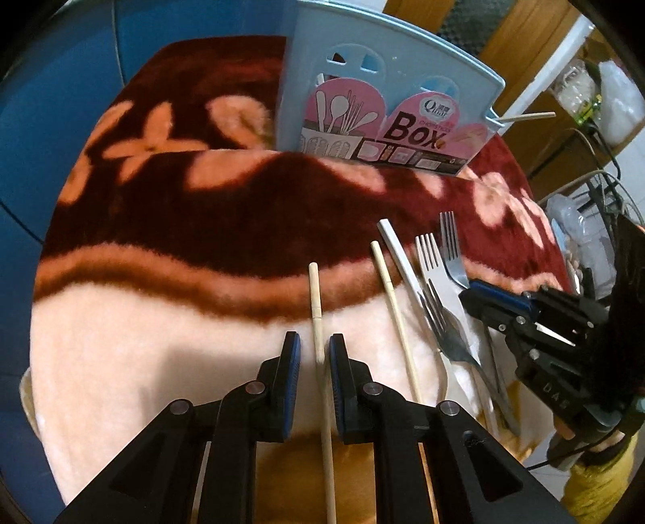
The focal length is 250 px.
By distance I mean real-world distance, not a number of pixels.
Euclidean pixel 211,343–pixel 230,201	3 inches
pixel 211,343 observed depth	4 inches
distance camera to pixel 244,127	7 inches
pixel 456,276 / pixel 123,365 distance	8 inches
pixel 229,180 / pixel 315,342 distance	4 inches
